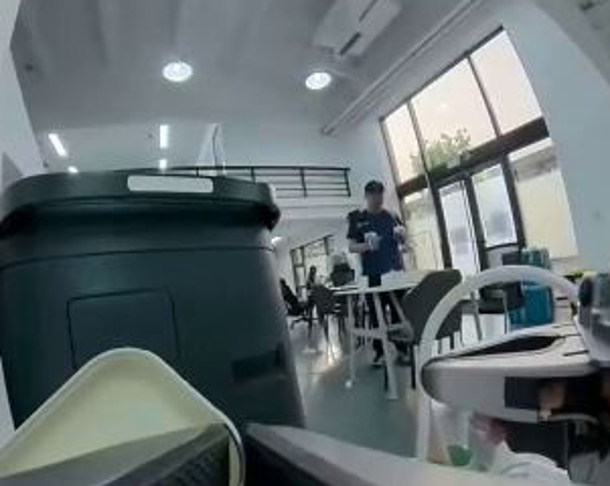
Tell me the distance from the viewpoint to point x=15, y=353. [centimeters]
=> 28.8 cm
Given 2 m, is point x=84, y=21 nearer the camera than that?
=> nope
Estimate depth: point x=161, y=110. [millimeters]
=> 5196 mm
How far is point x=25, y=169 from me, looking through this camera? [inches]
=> 71.3 in
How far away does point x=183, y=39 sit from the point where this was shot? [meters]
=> 4.398 m
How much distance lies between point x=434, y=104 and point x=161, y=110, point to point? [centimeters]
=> 519.5 cm
